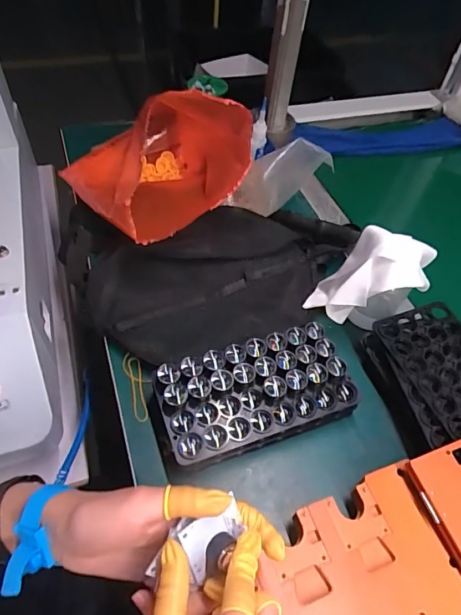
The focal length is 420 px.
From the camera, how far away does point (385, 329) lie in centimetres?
47.8

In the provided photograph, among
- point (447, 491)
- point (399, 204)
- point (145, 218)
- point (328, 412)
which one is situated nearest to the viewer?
point (447, 491)

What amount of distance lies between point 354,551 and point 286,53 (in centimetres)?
65.3

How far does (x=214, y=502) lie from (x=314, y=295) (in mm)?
323

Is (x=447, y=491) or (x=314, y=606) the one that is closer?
(x=314, y=606)

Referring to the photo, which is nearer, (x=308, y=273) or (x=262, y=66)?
(x=308, y=273)

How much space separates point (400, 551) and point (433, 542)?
0.03m

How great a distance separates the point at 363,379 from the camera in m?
0.48

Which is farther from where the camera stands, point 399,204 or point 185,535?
point 399,204

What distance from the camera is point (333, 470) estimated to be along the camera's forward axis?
1.399 ft

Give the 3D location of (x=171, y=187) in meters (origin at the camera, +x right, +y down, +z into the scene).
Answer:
(-0.080, -0.162, 0.572)

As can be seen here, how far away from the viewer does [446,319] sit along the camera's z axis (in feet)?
1.60

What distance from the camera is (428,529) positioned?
0.36 m

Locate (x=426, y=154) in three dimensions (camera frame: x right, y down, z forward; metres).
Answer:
(0.387, -0.302, 0.838)

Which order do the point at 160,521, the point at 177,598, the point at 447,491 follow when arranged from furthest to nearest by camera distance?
the point at 447,491, the point at 160,521, the point at 177,598

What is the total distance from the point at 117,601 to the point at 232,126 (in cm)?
62.8

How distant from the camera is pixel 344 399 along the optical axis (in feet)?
1.40

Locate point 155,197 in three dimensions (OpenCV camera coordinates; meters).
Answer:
(-0.098, -0.143, 0.551)

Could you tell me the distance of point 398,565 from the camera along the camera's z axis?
345 mm

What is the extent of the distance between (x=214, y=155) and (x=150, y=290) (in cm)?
23.3

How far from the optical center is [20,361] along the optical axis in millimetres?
525

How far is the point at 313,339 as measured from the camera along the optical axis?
45.2 cm

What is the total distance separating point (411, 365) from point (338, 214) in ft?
1.02
